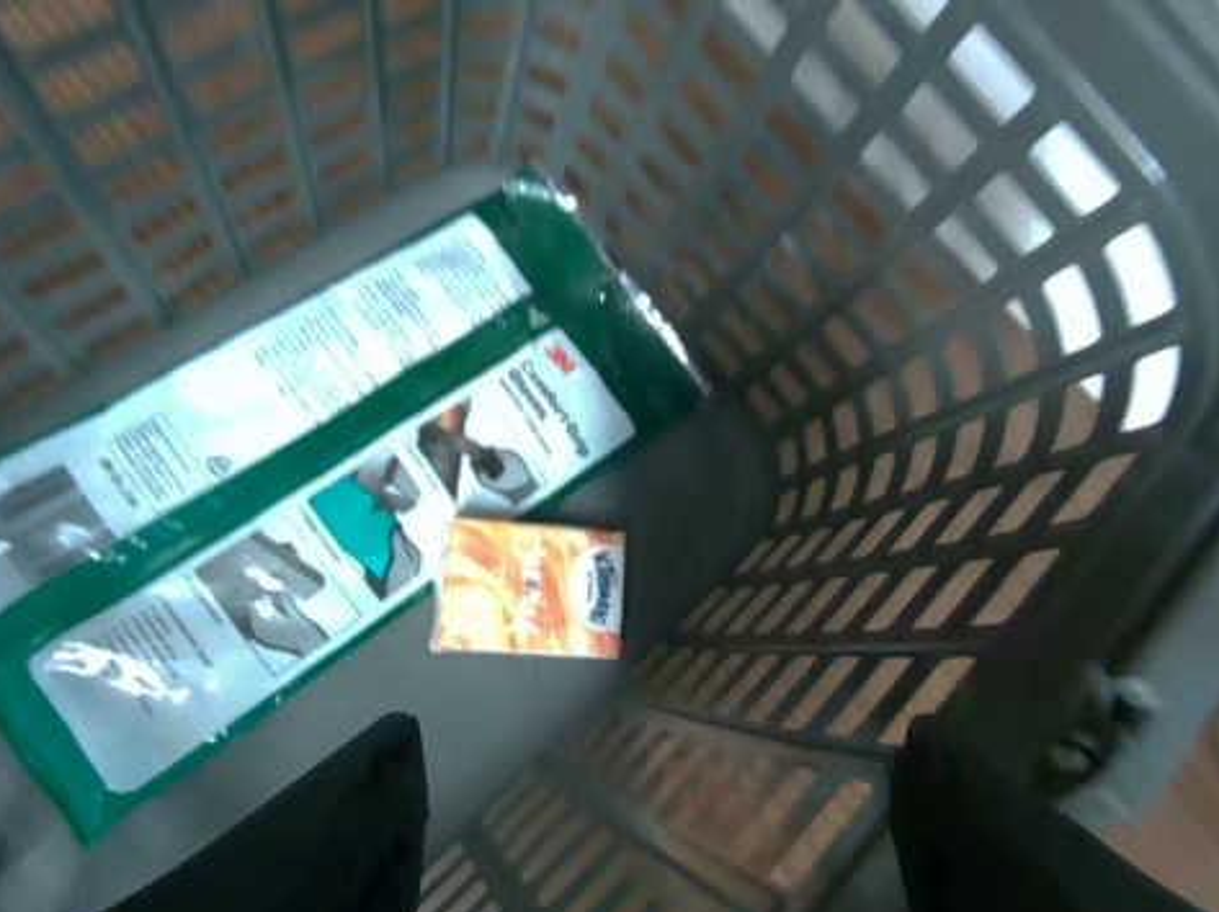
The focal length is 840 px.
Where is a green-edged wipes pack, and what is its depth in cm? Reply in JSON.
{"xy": [140, 570], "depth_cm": 30.9}
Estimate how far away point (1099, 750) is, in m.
0.144
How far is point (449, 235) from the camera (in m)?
0.381
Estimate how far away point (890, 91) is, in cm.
25.3
